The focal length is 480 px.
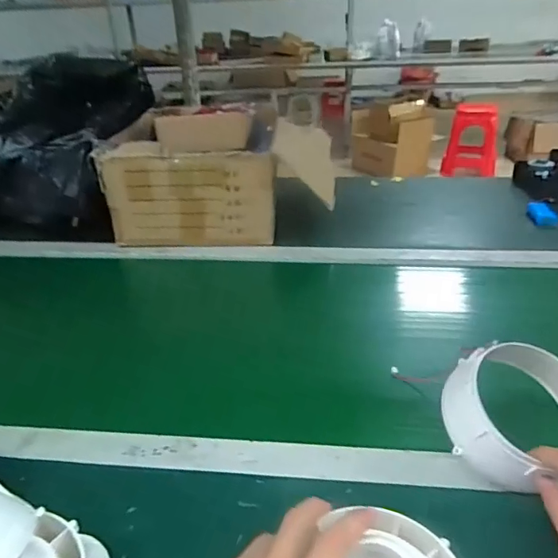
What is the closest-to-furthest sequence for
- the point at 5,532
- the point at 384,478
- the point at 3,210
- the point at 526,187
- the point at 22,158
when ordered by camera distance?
the point at 5,532, the point at 384,478, the point at 22,158, the point at 3,210, the point at 526,187

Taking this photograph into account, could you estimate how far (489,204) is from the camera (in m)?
1.13

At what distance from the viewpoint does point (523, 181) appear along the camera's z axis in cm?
108.8

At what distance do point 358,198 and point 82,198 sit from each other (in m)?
0.60

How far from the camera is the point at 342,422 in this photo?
1.16 metres

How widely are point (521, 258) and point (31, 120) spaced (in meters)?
0.89

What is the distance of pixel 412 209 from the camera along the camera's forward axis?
1.14 metres

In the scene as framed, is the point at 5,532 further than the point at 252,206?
No

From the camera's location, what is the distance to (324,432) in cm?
114.9

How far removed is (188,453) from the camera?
0.47m

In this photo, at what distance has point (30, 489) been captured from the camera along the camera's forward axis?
461mm

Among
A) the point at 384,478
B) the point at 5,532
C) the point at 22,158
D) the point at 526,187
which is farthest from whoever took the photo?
the point at 526,187

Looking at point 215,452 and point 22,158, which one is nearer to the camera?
point 215,452

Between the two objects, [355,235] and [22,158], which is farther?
[355,235]

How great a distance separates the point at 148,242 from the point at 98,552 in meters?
0.60

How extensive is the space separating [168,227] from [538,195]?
32.46 inches

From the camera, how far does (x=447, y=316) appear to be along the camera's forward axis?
3.879 feet

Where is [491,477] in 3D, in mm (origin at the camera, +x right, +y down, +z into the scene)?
(182, 170, 410)

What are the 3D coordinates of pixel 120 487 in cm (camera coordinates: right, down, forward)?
(-14.5, 19.1, 43.9)

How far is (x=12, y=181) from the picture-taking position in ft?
2.79

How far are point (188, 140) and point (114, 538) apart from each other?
0.73m

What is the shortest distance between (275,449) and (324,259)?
0.42 meters

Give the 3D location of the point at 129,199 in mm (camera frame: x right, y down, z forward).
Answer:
(-256, -136, 823)
